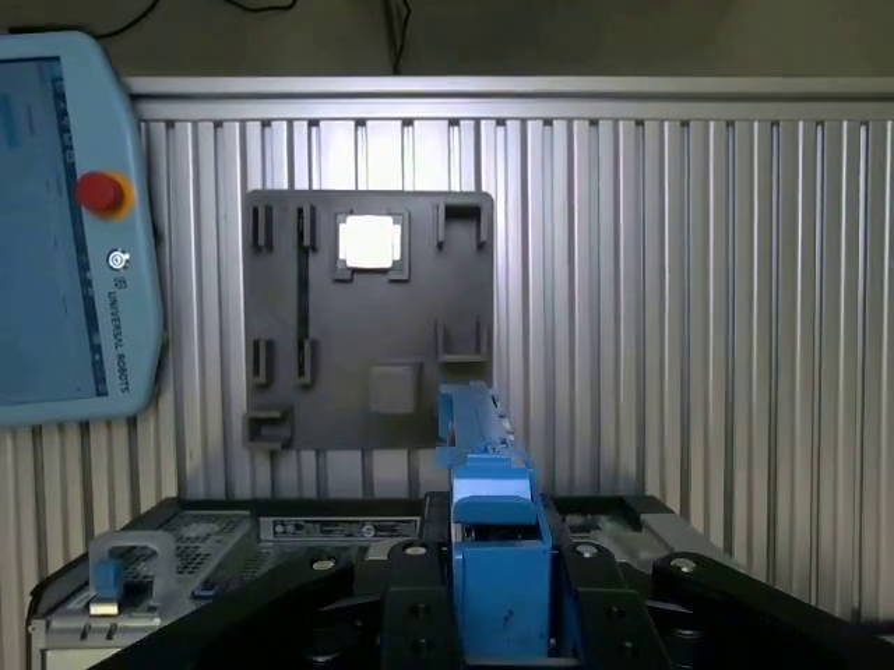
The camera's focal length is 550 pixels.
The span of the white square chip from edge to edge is 1.9 inches.
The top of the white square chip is 0.8 inches above the tabletop.
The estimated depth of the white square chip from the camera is 17.5 inches.
